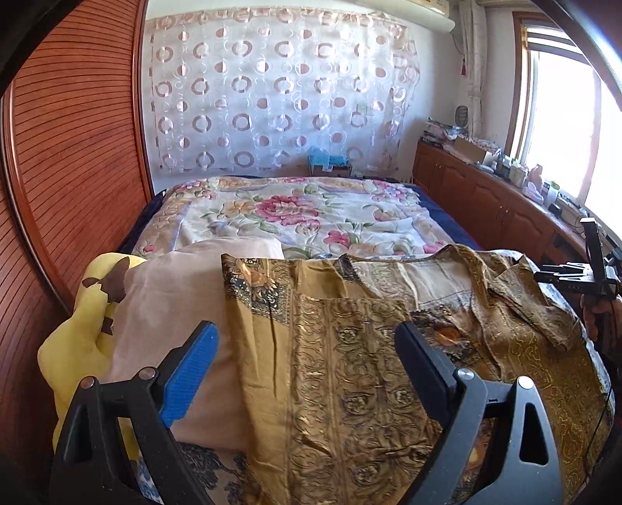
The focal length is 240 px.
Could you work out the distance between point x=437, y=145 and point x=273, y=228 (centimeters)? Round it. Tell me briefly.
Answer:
Best guess: 173 cm.
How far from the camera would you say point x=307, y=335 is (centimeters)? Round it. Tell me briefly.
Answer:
About 21 cm.
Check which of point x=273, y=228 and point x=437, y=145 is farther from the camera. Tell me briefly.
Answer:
I'd go with point x=437, y=145.
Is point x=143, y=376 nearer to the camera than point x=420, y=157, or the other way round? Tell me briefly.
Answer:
Point x=143, y=376 is closer to the camera.
